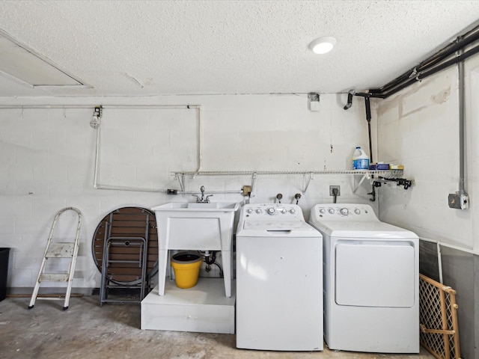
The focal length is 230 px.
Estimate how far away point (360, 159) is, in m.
2.223
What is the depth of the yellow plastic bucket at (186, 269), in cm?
217.5
